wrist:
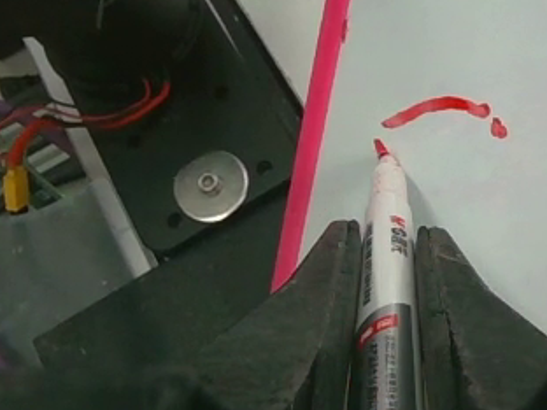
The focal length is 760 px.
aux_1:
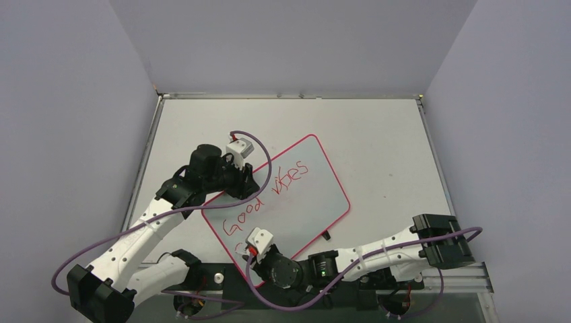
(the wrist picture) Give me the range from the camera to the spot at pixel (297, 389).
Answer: around 7.1 cm
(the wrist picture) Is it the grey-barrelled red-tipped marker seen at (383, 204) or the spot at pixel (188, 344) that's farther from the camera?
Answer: the spot at pixel (188, 344)
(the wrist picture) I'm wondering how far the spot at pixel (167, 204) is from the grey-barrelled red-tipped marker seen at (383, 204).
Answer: around 16.7 cm
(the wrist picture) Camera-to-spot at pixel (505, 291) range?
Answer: around 18.4 cm
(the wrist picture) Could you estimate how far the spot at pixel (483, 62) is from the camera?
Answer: around 16.8 cm
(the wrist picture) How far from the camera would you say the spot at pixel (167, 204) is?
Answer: around 30.2 cm
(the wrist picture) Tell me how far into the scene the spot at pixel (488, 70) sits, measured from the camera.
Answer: around 16.8 cm
